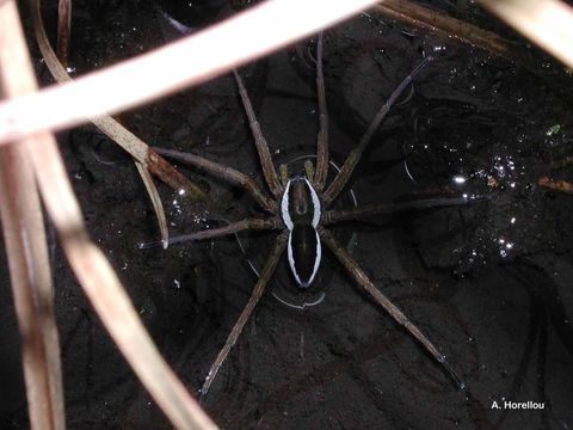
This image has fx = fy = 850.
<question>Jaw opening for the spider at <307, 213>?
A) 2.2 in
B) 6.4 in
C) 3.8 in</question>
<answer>A)</answer>
